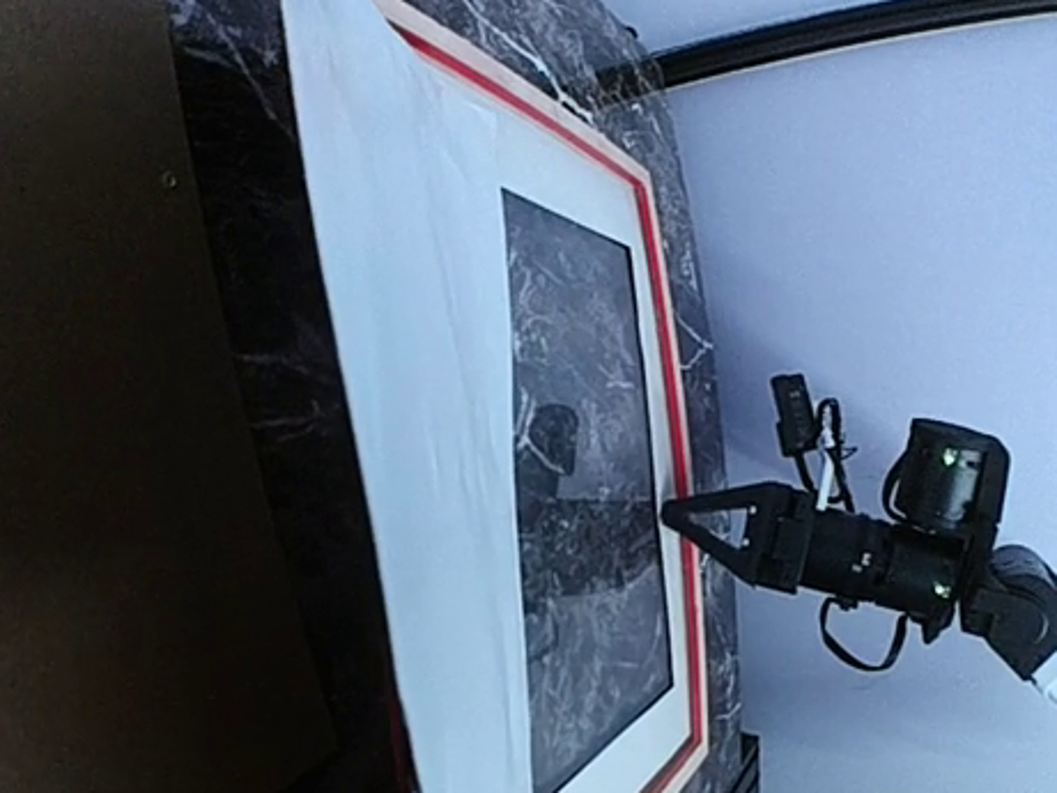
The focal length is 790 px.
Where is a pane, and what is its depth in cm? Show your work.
Location: (598, 633)
Edge pixels: (572, 224), (603, 747)
Apparent size = √((603 − 572)² + (747 − 224)²) = 524 px
Actual size ≈ 31.0 cm
Depth = focal length × actual size ÷ apparent size = 790 × 31.0 ÷ 524 = 46.7 cm
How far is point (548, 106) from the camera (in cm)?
40.2
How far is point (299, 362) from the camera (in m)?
0.260
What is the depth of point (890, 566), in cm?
44.3
